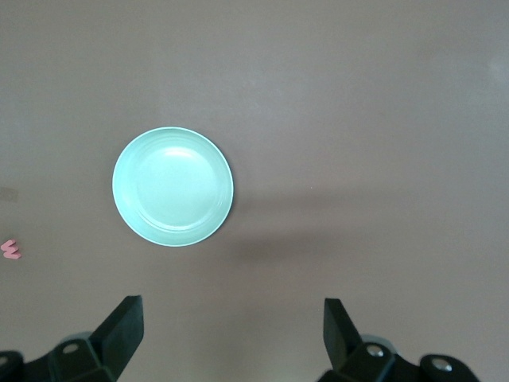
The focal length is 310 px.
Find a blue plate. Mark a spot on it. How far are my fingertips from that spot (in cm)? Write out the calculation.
Where the fingertips would meet: pixel (236, 304), depth ≈ 16.4 cm
Blue plate: pixel (172, 175), depth ≈ 52.0 cm
Ahead = object depth - fingertip depth = 52.0 - 16.4 = 35.6 cm
Right of the fingertips ≈ -13.2 cm
Down from the fingertips ≈ -8.8 cm
Distance = √(ahead² + right² + down²) = √(35.6² + (-13.2)² + (-8.8)²) = 39.0 cm
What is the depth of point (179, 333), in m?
0.569
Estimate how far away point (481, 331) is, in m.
0.560
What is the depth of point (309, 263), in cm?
54.5
